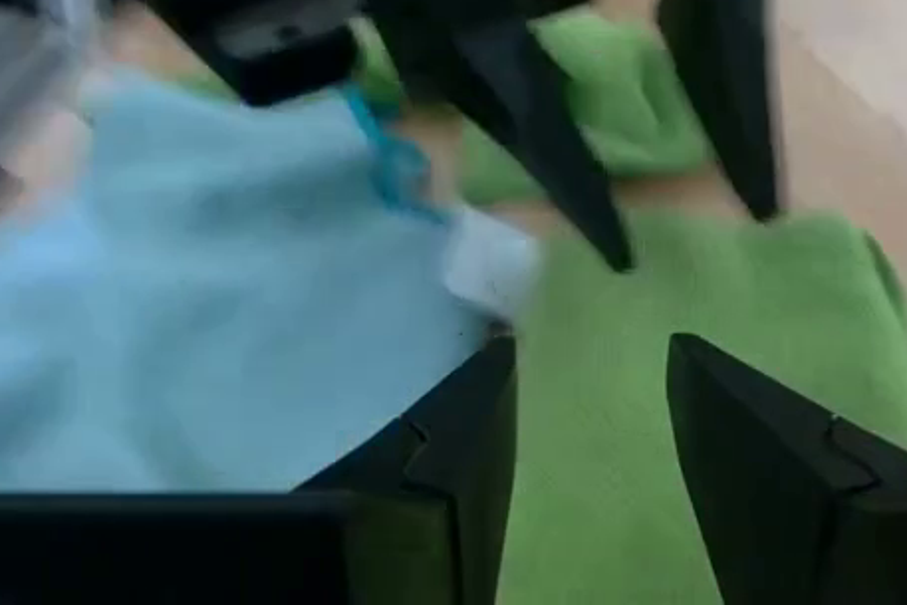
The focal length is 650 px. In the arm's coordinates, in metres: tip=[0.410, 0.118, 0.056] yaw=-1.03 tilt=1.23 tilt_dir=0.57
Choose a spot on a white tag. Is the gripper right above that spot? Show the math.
White tag: pixel (493, 248)
Where the gripper would land: (596, 536)
Gap right in the picture ≈ -0.027 m
Gap up in the picture ≈ 0.093 m
Picture right, in the arm's axes = (cos(yaw), sin(yaw)) = (cos(-1.03), sin(-1.03)) = (0.515, -0.857)
Picture up, in the arm's axes = (-sin(yaw), cos(yaw)) = (0.857, 0.515)
Move = gap right × picture right + gap up × picture up = -0.027 × (0.515, -0.857) + 0.093 × (0.857, 0.515) = (0.066, 0.071) m
New position = tip + move = (0.410, 0.118) + (0.066, 0.071) = (0.476, 0.189) m
Distance to move = √(0.066² + 0.071²) = 0.097 m
Lined up (within 0.02 m)? 0.097 ≥ 0.02, so no
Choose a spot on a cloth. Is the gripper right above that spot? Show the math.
Cloth: pixel (784, 288)
Where the gripper would land: (596, 536)
Gap right in the picture ≈ 0.063 m
Gap up in the picture ≈ 0.070 m
Picture right, in the arm's axes = (cos(yaw), sin(yaw)) = (cos(-1.03), sin(-1.03)) = (0.515, -0.857)
Picture up, in the arm's axes = (-sin(yaw), cos(yaw)) = (0.857, 0.515)
Move = gap right × picture right + gap up × picture up = 0.063 × (0.515, -0.857) + 0.070 × (0.857, 0.515) = (0.092, -0.018) m
New position = tip + move = (0.410, 0.118) + (0.092, -0.018) = (0.502, 0.100) m
Distance to move = √(0.092² + (-0.018)²) = 0.094 m
Lined up (within 0.02 m)? 0.094 ≥ 0.02, so no
